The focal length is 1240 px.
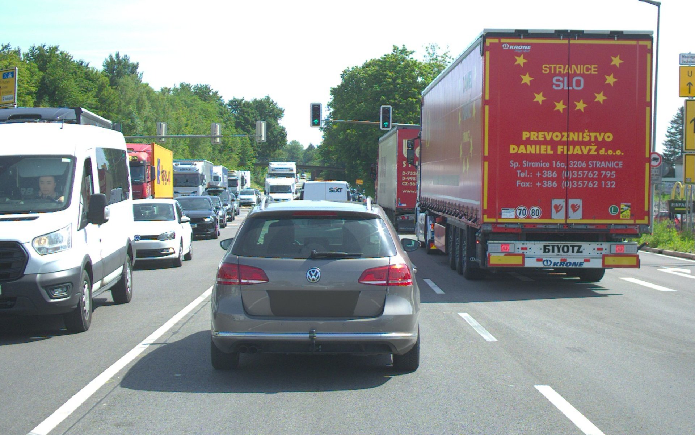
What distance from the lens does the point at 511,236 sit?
18.8m

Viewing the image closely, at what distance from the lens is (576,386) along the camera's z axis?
390 inches

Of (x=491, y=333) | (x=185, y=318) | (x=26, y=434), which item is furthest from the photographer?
(x=185, y=318)

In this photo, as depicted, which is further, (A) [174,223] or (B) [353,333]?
(A) [174,223]

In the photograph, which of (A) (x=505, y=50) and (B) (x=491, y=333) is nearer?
(B) (x=491, y=333)

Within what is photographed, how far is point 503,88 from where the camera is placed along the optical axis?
18.5 meters

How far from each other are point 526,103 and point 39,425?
11.6 meters

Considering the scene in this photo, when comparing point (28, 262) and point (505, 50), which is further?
point (505, 50)

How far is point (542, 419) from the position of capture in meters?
8.45

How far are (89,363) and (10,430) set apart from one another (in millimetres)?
3211

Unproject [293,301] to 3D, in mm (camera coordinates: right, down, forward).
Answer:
(-392, 661, 9403)

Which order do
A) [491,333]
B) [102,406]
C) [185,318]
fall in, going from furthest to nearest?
[185,318] → [491,333] → [102,406]

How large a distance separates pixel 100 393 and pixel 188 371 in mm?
1304

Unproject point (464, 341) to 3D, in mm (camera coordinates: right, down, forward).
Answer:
(1244, 1330, 12935)

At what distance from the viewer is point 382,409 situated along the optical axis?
8789mm

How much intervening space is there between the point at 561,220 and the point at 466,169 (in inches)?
182

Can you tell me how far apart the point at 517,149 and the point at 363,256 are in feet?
30.5

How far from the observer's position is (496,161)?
18065mm

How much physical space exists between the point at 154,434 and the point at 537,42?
11.9 metres

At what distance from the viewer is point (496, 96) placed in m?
18.1

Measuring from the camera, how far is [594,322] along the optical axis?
48.4 feet

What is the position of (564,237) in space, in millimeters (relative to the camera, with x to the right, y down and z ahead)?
(3905, 438, 22043)

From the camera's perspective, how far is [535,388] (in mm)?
9810
